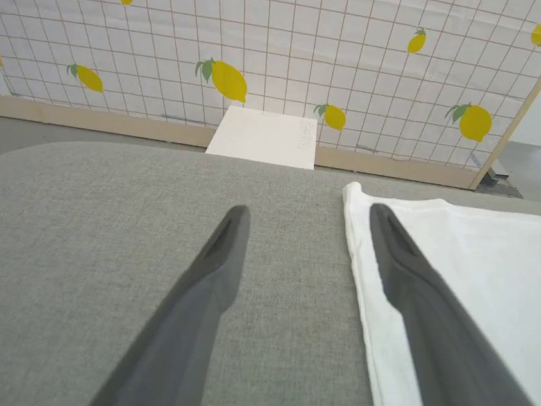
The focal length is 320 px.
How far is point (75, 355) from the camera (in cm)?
15.5
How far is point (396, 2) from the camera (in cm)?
59.9
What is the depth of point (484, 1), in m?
0.58
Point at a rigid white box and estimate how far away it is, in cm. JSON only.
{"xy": [266, 137], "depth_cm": 70.0}
